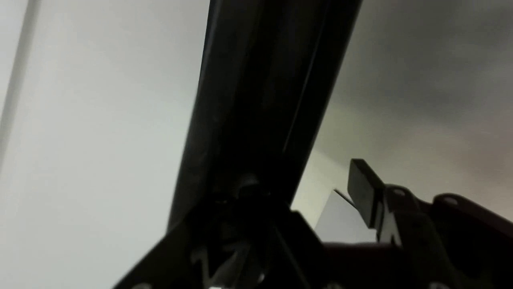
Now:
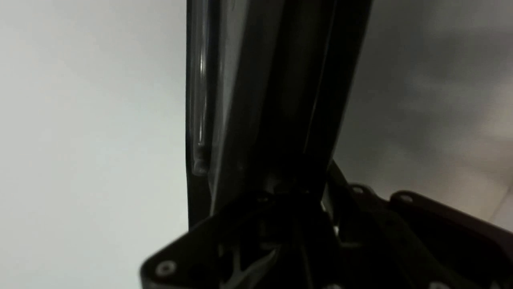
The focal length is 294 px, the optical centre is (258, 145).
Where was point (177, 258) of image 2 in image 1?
on the gripper
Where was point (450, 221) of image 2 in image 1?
on the gripper
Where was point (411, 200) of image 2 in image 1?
on the gripper
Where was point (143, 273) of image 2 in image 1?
on the gripper
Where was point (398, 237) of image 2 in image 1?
on the gripper
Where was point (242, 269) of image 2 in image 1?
on the gripper
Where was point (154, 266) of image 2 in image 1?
on the gripper
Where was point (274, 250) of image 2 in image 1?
on the gripper
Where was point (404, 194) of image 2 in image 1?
on the gripper
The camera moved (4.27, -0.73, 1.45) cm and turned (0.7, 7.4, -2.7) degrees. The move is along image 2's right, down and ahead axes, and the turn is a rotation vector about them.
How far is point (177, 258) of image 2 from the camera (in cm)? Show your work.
Match in image 1: it moves with the camera, so can't triangulate
Depth by eye ≈ 8.7 cm
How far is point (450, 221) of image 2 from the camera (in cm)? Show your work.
Match in image 1: it moves with the camera, so can't triangulate
Depth by eye ≈ 10.5 cm
